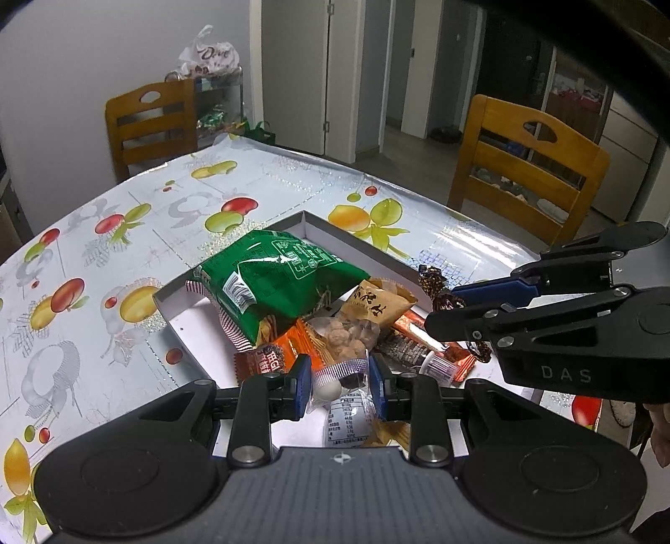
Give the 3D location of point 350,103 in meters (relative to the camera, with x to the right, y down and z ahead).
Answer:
(0.079, -1.444, 2.159)

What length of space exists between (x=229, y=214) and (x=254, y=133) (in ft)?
4.213

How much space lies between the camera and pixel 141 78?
3.016ft

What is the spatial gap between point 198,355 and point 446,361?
210 mm

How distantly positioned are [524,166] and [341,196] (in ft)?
2.004

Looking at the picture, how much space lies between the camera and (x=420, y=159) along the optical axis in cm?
268.6

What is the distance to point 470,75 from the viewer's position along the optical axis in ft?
10.038

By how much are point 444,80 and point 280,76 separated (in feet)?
6.343

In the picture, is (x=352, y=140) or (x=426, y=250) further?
(x=352, y=140)

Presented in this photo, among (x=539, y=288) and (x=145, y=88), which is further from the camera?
(x=145, y=88)

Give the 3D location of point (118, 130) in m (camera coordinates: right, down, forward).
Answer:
(-0.972, -0.681, 0.976)

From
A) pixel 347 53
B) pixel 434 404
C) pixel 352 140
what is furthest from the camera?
pixel 352 140

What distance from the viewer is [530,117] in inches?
25.10

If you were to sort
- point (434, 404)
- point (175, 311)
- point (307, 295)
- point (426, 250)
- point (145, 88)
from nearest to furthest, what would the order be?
point (434, 404)
point (307, 295)
point (175, 311)
point (426, 250)
point (145, 88)

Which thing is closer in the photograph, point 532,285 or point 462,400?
point 462,400

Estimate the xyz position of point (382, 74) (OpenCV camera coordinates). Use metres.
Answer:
(0.359, -1.797, 2.192)

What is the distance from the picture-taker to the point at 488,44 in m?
2.694

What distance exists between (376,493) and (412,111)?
3783 millimetres

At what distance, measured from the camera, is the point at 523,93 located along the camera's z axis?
275.2 cm

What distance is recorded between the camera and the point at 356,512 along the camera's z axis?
0.044 metres

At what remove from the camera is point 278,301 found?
23.4 centimetres

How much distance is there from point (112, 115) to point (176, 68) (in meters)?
0.352

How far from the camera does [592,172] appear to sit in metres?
0.567
